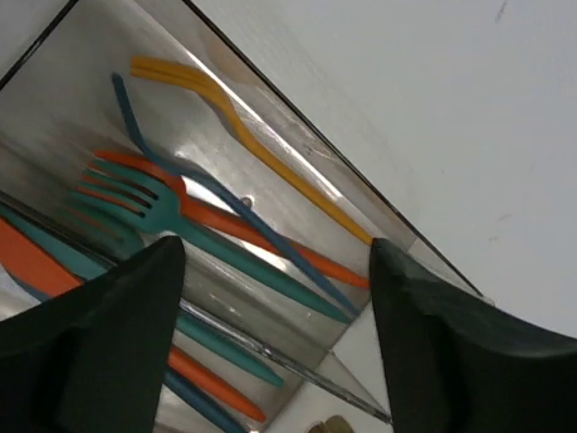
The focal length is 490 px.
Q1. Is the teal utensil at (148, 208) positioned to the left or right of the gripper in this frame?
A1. left

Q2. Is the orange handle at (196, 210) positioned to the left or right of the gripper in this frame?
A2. left

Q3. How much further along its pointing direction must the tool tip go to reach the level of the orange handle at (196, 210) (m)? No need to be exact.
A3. 0.05

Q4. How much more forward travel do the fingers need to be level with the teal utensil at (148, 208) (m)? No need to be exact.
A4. 0.04

